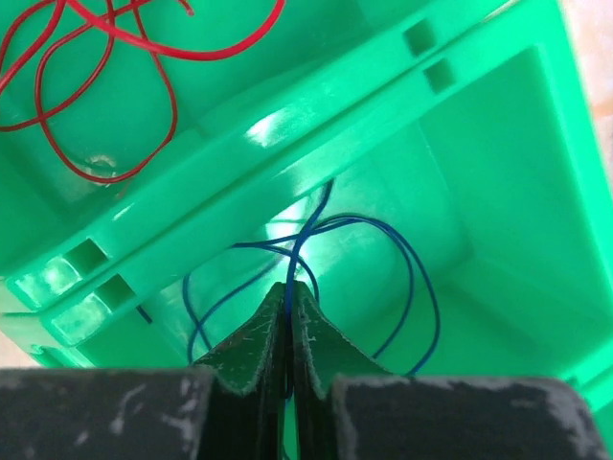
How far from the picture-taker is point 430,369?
16.5cm

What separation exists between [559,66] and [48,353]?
17.3cm

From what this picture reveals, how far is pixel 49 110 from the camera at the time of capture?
145 mm

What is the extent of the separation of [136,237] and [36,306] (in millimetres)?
27

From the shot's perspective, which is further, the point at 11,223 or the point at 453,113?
the point at 453,113

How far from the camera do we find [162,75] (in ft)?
0.492

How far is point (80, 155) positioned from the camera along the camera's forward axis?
0.152 metres

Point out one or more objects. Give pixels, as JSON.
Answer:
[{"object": "red cable", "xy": [109, 47]}, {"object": "blue cable", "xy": [412, 278]}]

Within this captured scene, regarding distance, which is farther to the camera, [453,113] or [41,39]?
[453,113]

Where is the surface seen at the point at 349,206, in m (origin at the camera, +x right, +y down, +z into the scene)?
(0.019, -0.010, 0.183)

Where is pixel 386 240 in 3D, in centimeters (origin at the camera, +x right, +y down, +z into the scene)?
(3.7, 0.5, 19.2)

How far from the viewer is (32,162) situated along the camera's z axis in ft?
0.485

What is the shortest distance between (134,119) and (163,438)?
145 mm

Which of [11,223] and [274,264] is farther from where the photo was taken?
[274,264]

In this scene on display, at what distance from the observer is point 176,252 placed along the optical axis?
0.093 m

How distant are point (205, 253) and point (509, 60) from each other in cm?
9.3

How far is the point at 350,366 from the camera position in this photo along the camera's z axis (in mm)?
76

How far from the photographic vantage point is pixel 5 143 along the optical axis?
143 millimetres
